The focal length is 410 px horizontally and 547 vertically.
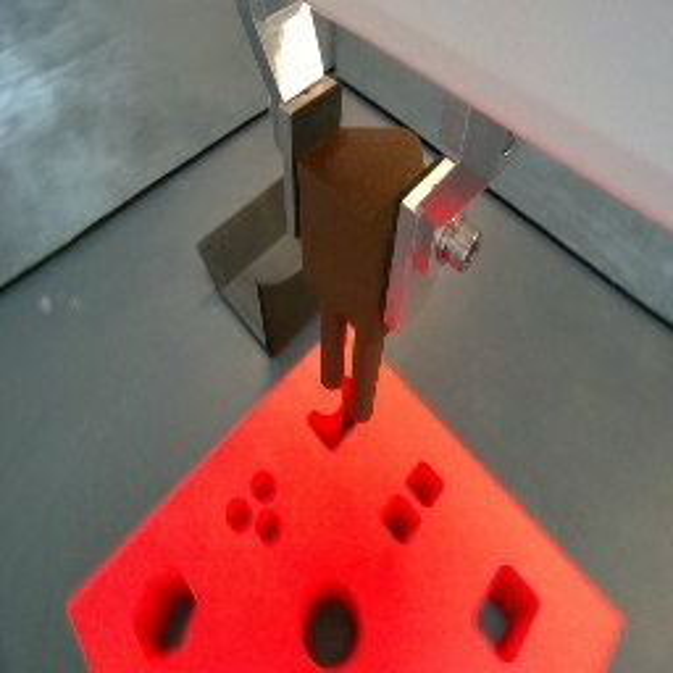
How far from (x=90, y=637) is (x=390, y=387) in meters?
0.217

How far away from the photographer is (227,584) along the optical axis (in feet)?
0.795

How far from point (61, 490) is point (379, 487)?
24.7 centimetres

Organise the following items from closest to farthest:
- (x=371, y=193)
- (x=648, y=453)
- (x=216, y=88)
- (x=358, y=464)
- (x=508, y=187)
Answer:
(x=371, y=193) → (x=358, y=464) → (x=648, y=453) → (x=508, y=187) → (x=216, y=88)

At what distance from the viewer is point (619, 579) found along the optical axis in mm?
289

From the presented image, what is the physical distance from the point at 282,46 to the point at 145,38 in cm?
40.6

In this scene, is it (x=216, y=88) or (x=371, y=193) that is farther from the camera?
(x=216, y=88)

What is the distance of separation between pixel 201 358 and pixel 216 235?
0.090 m

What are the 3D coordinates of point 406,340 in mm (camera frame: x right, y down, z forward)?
(72, 1, 383)

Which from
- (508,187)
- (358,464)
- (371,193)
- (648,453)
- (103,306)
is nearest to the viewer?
(371,193)

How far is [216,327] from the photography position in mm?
389

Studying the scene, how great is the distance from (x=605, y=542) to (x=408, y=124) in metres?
0.400

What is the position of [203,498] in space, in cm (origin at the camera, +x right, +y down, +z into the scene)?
(-8.1, 7.7, 26.6)

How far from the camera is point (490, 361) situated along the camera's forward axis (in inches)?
14.64

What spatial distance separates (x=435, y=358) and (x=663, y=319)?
0.226m

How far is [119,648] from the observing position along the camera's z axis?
0.227 meters

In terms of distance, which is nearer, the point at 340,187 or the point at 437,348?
the point at 340,187

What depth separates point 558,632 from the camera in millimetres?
230

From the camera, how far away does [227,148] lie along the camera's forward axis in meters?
0.512

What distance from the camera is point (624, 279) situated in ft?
1.324

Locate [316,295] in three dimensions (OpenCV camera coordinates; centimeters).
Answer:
(-1.1, -3.0, 38.1)

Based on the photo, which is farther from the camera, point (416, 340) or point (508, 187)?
point (508, 187)

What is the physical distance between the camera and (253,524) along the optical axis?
258 mm
